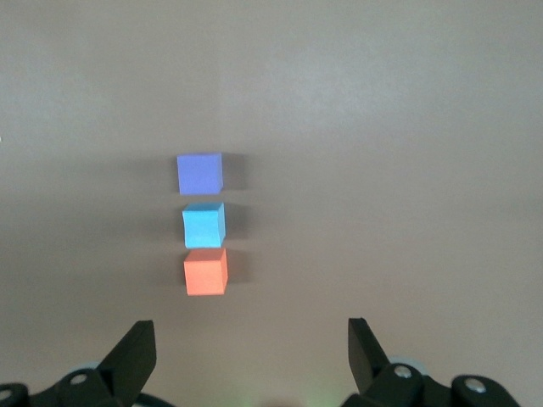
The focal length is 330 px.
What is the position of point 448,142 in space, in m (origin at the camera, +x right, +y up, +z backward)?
(0.294, 0.106, -0.549)

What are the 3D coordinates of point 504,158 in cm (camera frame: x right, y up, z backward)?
(39.5, 8.0, -55.6)

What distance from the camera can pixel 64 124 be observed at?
54.1 centimetres

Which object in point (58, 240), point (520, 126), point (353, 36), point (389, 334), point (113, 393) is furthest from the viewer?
point (389, 334)

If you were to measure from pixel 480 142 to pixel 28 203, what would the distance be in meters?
0.791

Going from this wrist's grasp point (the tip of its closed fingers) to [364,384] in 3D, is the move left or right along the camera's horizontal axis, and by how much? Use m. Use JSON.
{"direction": "right", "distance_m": 0.046}

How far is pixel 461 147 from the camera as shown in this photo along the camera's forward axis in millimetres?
551

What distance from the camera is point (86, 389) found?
0.322ft

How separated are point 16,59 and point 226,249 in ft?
1.491

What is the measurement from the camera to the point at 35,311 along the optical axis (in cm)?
63.2

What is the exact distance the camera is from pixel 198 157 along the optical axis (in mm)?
496

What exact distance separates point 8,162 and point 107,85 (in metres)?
0.223

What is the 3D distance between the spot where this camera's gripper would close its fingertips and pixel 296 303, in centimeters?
48.7

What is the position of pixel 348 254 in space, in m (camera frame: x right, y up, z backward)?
(0.137, -0.092, -0.603)

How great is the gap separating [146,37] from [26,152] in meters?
0.284

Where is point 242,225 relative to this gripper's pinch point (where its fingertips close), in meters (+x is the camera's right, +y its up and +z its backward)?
(-0.045, 0.022, -0.425)

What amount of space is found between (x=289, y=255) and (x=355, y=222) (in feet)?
0.438

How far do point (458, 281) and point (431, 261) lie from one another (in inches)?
2.81

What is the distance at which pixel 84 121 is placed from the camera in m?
0.540

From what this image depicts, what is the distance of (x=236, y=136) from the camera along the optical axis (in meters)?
0.547

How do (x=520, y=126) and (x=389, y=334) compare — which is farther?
(x=389, y=334)

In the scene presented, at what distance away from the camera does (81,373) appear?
0.104m

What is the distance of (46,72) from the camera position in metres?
0.520

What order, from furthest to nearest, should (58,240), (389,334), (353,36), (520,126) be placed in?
(389,334), (58,240), (520,126), (353,36)

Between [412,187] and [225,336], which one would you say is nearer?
[412,187]

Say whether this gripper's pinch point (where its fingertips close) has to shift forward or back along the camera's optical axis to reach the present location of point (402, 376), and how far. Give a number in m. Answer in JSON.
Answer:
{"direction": "back", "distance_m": 0.063}

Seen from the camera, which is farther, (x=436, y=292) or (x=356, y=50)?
(x=436, y=292)
